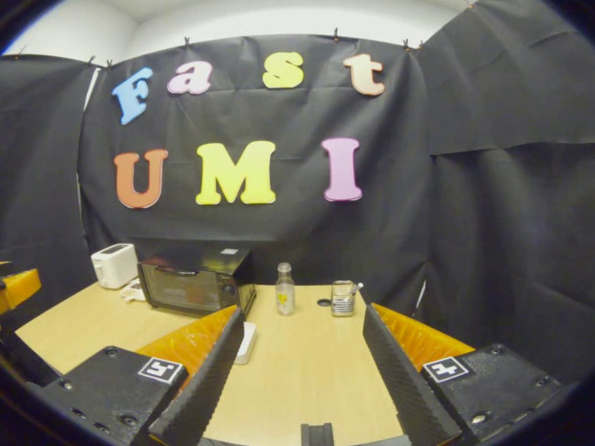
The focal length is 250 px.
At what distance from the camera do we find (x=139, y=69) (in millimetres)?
832

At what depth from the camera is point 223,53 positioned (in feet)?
2.896

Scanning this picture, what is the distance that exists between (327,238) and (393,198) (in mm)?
356

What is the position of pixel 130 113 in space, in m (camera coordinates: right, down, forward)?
(-0.854, -0.623, 0.879)

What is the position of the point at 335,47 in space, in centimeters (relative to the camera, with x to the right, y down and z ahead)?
(19.1, -102.1, 90.2)

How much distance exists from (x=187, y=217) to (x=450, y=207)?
1144 mm

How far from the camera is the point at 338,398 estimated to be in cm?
35.3

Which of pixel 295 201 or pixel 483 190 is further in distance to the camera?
pixel 295 201

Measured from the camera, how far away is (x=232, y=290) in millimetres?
628

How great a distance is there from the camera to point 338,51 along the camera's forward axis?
906 mm

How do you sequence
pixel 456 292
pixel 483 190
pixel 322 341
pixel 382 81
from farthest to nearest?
pixel 382 81, pixel 456 292, pixel 483 190, pixel 322 341

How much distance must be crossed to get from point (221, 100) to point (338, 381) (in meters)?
1.231

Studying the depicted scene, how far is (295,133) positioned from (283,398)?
3.393 feet

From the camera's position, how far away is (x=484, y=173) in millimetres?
645

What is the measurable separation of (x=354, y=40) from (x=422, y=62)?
1.262ft

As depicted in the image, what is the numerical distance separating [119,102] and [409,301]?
1.958 metres

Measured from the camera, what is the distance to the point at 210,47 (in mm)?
869

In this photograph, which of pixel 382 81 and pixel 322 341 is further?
pixel 382 81

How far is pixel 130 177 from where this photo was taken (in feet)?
3.082

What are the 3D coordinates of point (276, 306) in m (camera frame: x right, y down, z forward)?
(-0.072, 0.325, 0.777)

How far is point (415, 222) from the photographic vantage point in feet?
3.304

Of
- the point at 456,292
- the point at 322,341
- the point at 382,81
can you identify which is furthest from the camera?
the point at 382,81
